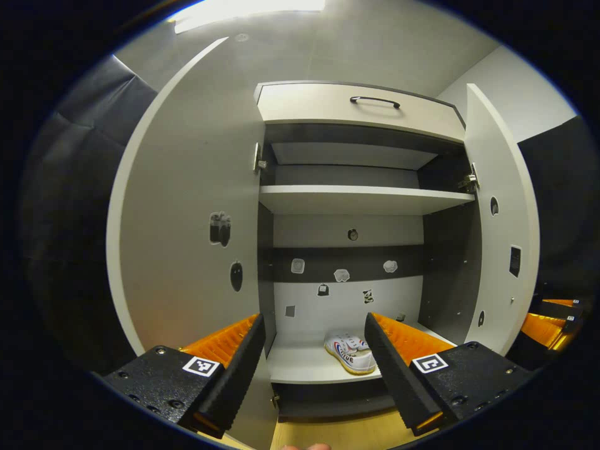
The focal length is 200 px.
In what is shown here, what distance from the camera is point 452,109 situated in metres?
0.34

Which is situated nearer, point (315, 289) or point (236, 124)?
point (236, 124)

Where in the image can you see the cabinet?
(358, 109)

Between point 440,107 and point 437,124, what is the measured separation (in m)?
0.09

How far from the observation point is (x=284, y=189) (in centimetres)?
35.9

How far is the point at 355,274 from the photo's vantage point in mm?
576

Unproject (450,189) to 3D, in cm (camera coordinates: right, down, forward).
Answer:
(41.1, -11.5, 42.9)

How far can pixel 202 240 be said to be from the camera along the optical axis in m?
0.15

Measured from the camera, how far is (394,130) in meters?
0.35

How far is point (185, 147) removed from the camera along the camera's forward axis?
4.77 inches

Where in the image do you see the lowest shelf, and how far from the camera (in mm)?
(300, 366), 383 mm

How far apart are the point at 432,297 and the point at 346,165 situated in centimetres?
56.5

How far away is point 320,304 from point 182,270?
535 millimetres

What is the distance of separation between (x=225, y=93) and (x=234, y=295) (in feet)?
0.84

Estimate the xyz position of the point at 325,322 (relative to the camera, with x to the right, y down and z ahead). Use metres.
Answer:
(0.077, 0.353, 0.567)

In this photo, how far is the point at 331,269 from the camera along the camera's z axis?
582 mm

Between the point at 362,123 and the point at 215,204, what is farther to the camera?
the point at 362,123

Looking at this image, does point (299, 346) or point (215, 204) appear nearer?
point (215, 204)

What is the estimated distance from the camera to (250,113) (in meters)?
0.26
